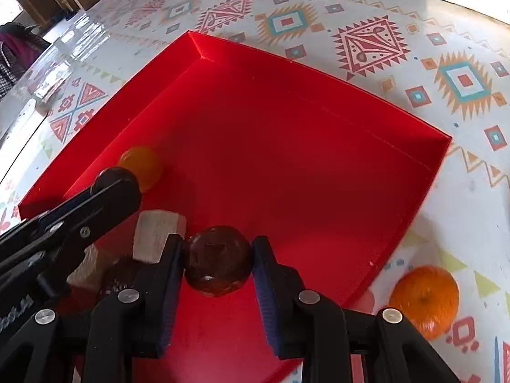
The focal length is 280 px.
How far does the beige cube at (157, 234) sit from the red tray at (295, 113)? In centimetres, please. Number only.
12.3
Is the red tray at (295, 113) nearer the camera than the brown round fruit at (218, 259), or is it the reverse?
brown round fruit
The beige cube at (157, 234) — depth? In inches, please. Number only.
6.0
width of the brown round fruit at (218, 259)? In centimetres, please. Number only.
2.7
